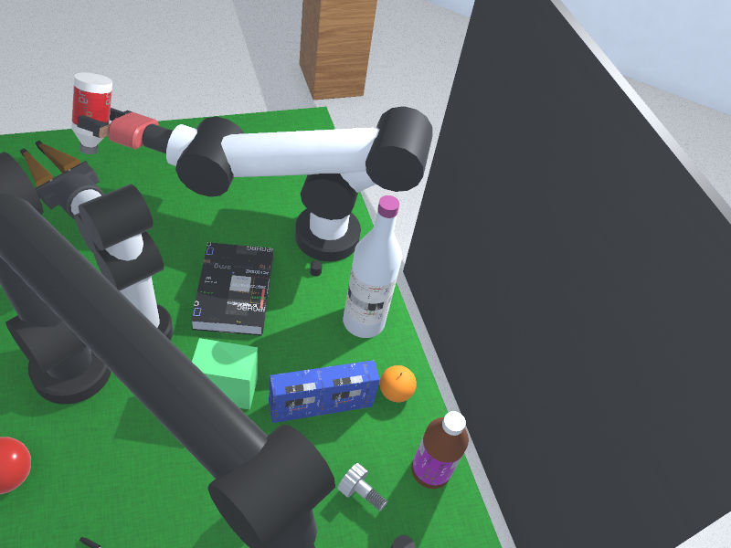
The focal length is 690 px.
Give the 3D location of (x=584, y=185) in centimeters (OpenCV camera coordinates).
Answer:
(38.7, -15.6, 121.9)

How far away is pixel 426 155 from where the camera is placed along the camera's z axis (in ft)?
3.660

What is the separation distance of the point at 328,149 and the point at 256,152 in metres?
0.125

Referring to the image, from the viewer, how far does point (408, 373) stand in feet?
3.662

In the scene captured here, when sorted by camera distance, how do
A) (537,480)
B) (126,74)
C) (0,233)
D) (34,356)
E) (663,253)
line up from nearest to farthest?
(0,233) < (34,356) < (663,253) < (537,480) < (126,74)

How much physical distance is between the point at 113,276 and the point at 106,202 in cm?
10.9

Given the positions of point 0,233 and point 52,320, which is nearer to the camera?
point 0,233

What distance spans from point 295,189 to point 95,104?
411mm

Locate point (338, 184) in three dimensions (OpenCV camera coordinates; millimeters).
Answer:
(-45, -150, 1158)

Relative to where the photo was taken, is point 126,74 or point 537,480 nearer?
point 537,480

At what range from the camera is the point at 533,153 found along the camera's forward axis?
4.481 ft

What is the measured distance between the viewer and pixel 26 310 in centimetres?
93.9

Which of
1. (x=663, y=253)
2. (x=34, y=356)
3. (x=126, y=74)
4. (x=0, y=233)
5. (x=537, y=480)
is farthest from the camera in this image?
(x=126, y=74)

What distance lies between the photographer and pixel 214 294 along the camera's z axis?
119.4cm

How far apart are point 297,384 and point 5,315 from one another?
0.520 m

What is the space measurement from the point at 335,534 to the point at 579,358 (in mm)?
596

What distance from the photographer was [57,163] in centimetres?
117.6

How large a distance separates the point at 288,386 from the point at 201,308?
24.3cm

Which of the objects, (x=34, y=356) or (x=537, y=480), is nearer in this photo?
(x=34, y=356)

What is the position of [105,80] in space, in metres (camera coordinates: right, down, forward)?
(-0.454, -0.338, 1.203)

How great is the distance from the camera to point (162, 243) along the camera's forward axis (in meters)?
1.285

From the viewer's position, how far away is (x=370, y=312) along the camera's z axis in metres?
1.150

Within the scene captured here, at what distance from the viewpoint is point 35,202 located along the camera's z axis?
2.866 feet
